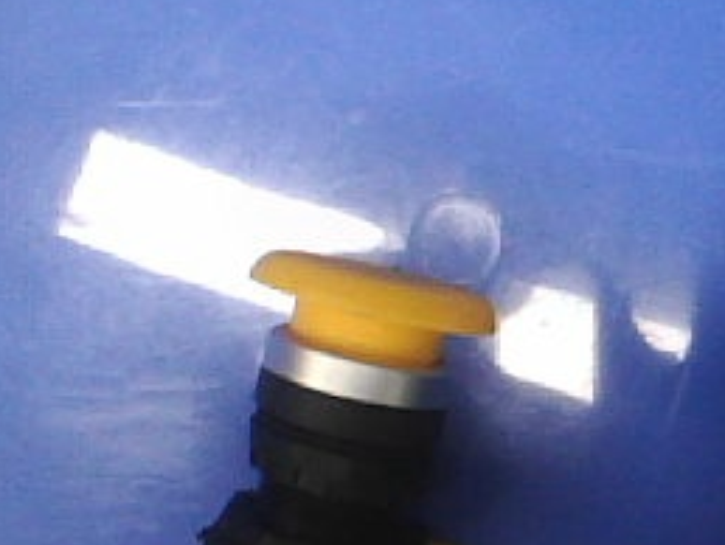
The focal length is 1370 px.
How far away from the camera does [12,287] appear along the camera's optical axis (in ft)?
0.79

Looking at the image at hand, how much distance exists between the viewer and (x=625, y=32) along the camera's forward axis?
0.24 m

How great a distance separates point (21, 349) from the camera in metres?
0.24

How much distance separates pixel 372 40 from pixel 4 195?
2.75 inches

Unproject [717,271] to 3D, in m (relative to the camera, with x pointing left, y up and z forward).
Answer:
(-0.060, 0.000, 0.235)

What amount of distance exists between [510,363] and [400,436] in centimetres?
3.7

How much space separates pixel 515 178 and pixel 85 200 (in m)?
0.07

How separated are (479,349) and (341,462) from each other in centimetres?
4.2

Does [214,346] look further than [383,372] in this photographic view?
Yes

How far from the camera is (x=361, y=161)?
240mm

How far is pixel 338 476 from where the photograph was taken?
206 millimetres

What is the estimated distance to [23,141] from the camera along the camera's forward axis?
0.796 feet

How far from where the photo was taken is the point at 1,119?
0.797 feet

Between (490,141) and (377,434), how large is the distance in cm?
6.0

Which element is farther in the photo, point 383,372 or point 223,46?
point 223,46

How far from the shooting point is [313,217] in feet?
0.79

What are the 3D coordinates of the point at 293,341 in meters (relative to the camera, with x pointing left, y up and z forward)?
(0.010, -0.010, 0.209)

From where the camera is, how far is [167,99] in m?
0.24

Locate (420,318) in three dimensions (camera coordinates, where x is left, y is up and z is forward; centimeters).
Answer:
(-0.8, -0.7, 20.2)
